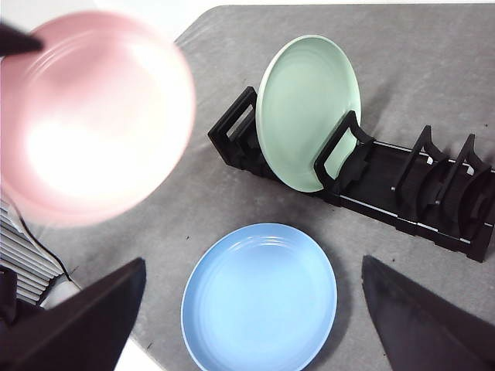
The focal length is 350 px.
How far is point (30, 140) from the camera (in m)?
0.300
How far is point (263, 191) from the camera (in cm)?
55.1
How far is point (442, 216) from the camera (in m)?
0.391
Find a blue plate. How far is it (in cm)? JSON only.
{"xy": [259, 297], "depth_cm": 43.6}
